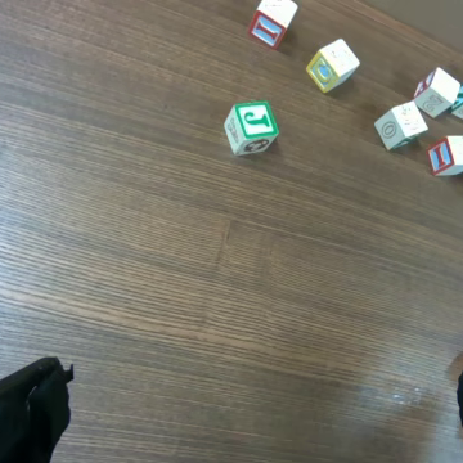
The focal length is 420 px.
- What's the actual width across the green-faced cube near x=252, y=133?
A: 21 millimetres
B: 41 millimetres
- B: 41 millimetres
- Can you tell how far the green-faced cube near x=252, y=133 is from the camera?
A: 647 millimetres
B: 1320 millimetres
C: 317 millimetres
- C: 317 millimetres
